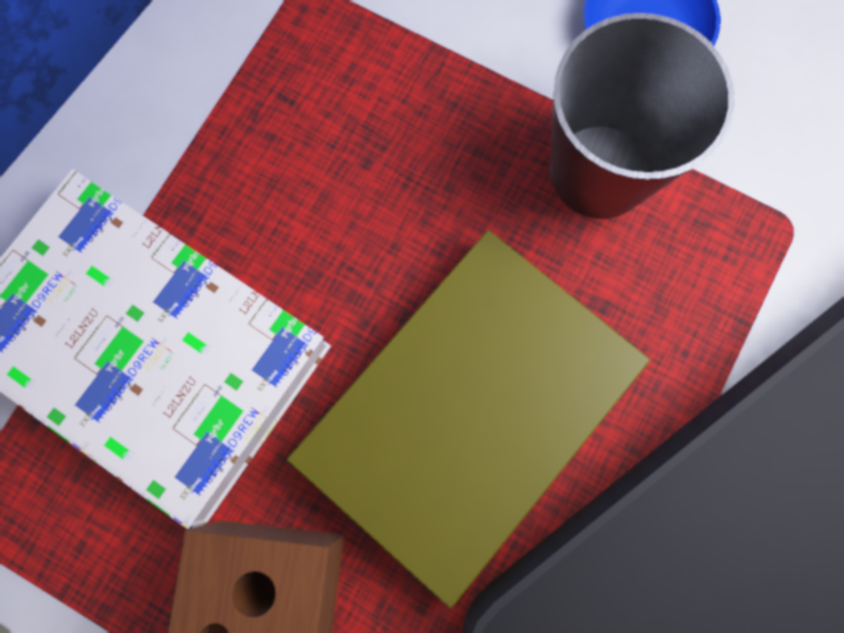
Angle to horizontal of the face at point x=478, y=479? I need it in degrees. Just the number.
0
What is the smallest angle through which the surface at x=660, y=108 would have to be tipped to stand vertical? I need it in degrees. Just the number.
8
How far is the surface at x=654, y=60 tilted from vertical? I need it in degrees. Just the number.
8
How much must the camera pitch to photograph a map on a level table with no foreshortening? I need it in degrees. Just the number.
12
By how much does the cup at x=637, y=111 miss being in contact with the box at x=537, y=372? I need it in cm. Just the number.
5
